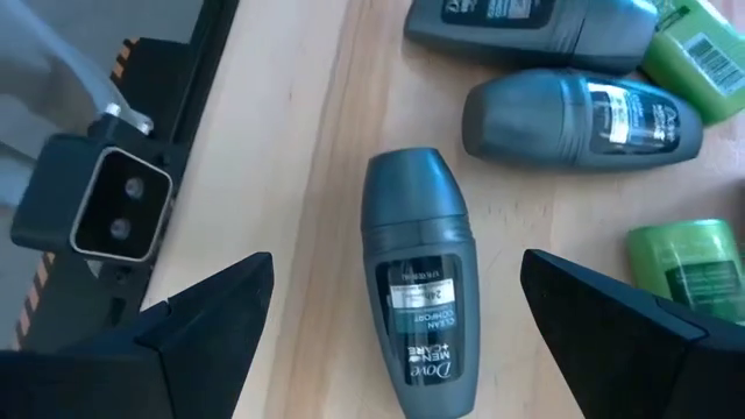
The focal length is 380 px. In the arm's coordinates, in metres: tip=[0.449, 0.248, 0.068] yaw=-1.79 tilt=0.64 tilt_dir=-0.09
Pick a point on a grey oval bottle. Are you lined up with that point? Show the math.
Grey oval bottle: pixel (418, 274)
Going straight down, the gripper lands at: (408, 284)
Gap right in the picture ≈ 0.004 m
Gap up in the picture ≈ 0.004 m
Picture right, in the arm's axes = (cos(yaw), sin(yaw)) = (cos(-1.79), sin(-1.79)) = (-0.217, -0.976)
Picture up, in the arm's axes = (-sin(yaw), cos(yaw)) = (0.976, -0.217)
Move = gap right · picture right + gap up · picture up = 0.004 · (-0.217, -0.976) + 0.004 · (0.976, -0.217) = (0.003, -0.005) m
Target = tip + move = (0.449, 0.248) + (0.003, -0.005) = (0.452, 0.243) m
Distance to move = √(0.003² + (-0.005)²) = 0.006 m
Lined up (within 0.02 m)? 0.006 < 0.02, so yes
